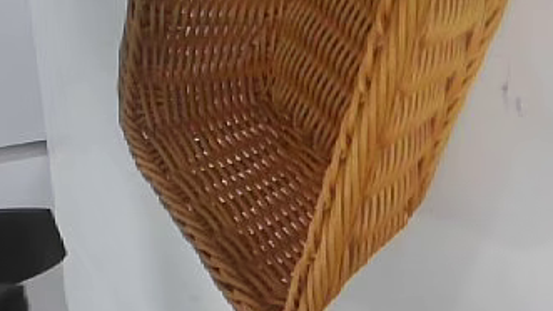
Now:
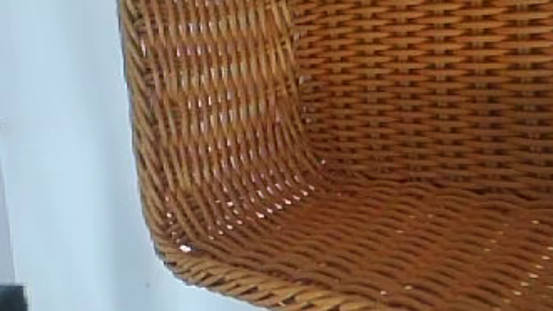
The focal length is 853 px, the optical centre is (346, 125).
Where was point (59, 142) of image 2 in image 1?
[107, 157]
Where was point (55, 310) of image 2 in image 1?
out of view
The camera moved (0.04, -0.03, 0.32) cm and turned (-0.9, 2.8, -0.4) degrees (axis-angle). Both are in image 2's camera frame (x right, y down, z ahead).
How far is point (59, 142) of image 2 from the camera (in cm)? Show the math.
Same point in image 1: (107, 157)
Lens distortion: small
With the camera's turn undone = (107, 157) rotated by (0.9, -2.8, 0.4) degrees = (61, 142)
Shift in x = 61 − 59 = 2 px, too small to triangulate
Depth ≈ 71.2 cm
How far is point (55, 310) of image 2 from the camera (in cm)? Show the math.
Same point in image 1: out of view, so can't triangulate
Depth ≈ 76.9 cm
